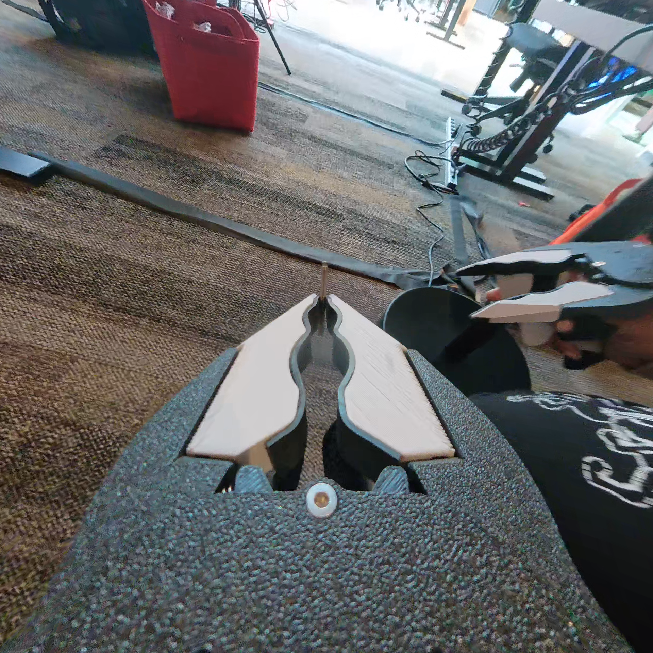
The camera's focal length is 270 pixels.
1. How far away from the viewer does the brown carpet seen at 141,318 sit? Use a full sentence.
Along the camera's viewing axis, the brown carpet seen at 141,318 is 57.7 centimeters out.
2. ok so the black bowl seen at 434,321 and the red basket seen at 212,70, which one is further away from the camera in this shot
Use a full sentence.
Measured from the camera, the farther of the black bowl seen at 434,321 and the red basket seen at 212,70 is the red basket.
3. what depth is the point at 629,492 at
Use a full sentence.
The range from the camera to the point at 629,492 is 14.1 centimeters.
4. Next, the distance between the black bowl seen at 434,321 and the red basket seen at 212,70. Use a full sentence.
The vector from the black bowl seen at 434,321 to the red basket seen at 212,70 has a length of 109.5 centimeters.
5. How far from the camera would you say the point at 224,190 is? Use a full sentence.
The z-distance from the camera to the point at 224,190 is 87.0 centimeters.
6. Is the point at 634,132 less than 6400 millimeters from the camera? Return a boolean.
true
